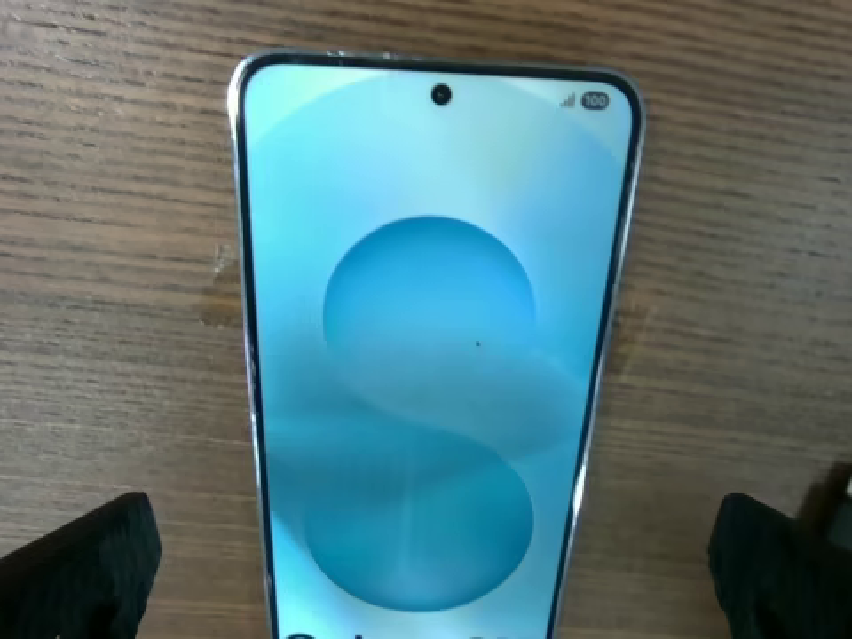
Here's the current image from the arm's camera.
Operator: What's the offset between my fingertips and the phone at <439, 338>, per axis of my own frame (centimeters)? Reply in plain English.
Robot: 0.0 cm right, 1.9 cm up and 3.1 cm forward to get there.
